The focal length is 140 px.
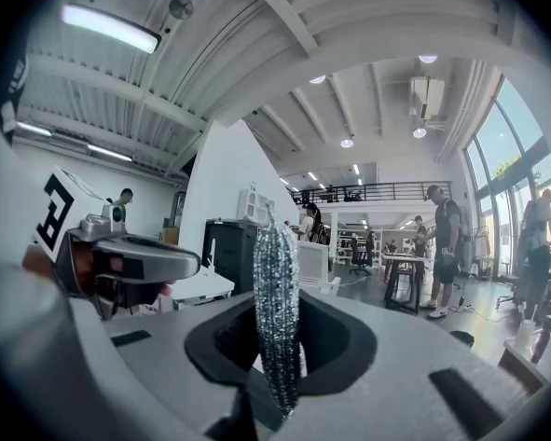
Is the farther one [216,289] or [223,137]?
[223,137]

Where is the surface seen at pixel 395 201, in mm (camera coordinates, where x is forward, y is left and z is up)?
(4198, -4517, 712)

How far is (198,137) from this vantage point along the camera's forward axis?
1.995 metres

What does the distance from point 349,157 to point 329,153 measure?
2.949ft

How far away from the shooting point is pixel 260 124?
5017 millimetres

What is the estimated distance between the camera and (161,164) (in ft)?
10.490

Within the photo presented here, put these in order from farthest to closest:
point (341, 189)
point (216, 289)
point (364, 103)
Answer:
point (341, 189)
point (364, 103)
point (216, 289)

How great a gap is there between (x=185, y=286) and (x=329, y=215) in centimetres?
601.5

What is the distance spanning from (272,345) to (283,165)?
740.2 cm

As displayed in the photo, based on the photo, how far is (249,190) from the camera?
3044 mm

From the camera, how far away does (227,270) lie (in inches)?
56.93

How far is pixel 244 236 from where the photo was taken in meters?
1.501

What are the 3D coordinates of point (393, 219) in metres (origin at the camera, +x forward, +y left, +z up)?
(4.583, -4.793, 0.040)

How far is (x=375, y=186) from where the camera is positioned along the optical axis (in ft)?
15.850

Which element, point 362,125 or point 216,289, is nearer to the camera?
point 216,289

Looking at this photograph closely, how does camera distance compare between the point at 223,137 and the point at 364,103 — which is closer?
the point at 223,137

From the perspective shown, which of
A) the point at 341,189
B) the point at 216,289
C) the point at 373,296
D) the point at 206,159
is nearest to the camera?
the point at 216,289

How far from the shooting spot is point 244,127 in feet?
9.850

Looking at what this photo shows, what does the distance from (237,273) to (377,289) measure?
2.796 m

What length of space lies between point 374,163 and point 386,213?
2232 mm

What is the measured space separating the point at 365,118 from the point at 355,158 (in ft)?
5.394

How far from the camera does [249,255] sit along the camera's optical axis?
156.0 centimetres

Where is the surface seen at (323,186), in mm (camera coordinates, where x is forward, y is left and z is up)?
(6578, -2350, 1723)
